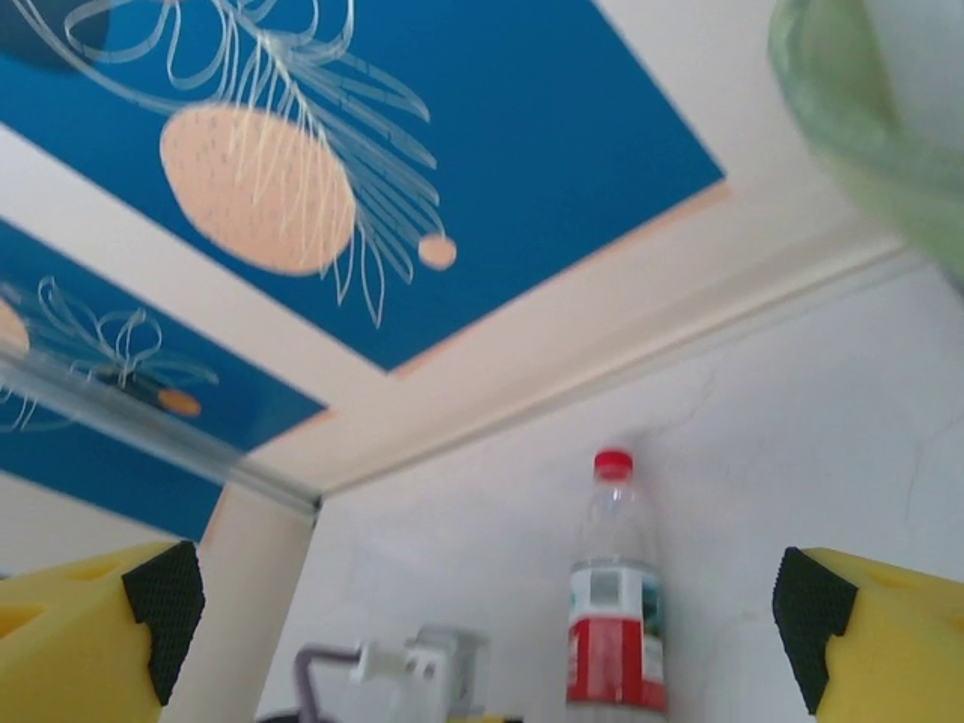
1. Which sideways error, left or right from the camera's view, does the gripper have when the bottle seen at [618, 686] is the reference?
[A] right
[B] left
B
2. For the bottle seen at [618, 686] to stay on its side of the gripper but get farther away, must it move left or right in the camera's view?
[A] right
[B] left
A
